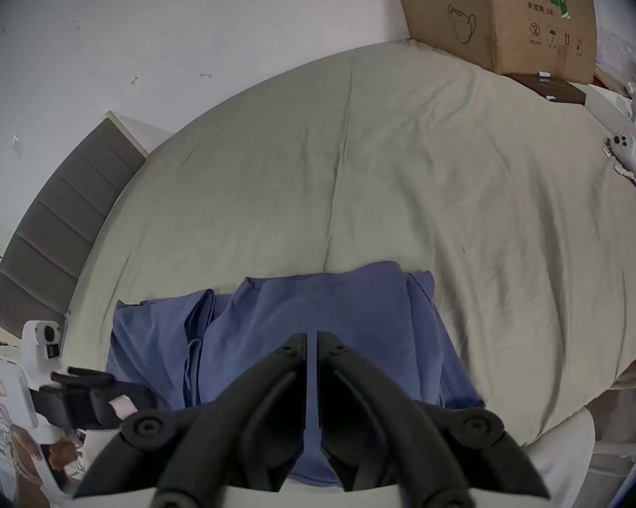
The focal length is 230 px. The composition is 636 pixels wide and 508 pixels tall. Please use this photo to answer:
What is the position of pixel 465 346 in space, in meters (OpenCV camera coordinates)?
(0.113, 0.071, 0.143)

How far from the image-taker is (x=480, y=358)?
0.435 feet

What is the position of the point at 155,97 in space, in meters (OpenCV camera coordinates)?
(-0.804, -0.768, 0.753)

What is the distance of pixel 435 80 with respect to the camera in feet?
1.151

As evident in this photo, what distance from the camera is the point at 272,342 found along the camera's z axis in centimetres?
17.4

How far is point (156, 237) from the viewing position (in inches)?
15.21

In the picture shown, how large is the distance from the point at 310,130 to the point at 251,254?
0.257 meters

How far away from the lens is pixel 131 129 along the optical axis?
85.1 cm

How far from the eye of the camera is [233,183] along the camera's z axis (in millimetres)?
367

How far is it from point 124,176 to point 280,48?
96.0 centimetres

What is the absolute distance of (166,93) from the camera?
0.755m

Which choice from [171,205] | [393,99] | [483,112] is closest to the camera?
[483,112]

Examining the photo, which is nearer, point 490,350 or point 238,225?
point 490,350

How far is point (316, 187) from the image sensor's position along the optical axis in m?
0.285

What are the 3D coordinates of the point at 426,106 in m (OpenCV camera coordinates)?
(0.189, -0.248, 0.306)

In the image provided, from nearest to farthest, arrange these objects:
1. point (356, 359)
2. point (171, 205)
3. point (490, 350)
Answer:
1. point (356, 359)
2. point (490, 350)
3. point (171, 205)

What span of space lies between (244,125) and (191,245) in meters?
0.379

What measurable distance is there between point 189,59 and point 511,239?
1.225m

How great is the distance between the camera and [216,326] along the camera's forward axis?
21.3cm

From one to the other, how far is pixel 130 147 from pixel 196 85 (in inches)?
20.22

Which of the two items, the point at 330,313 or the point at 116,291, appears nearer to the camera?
the point at 330,313

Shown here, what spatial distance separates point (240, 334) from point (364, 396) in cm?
16.4

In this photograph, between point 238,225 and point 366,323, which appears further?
point 238,225
